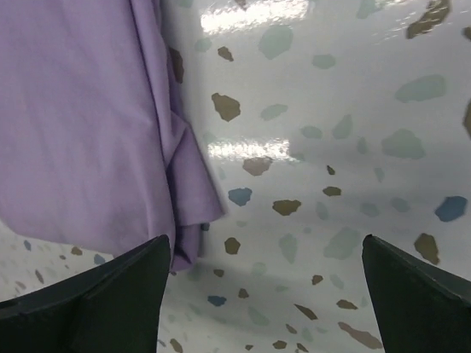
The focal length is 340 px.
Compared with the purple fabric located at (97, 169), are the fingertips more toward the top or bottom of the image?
bottom
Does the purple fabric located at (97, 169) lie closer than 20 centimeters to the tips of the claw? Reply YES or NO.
YES
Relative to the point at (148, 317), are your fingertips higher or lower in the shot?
higher
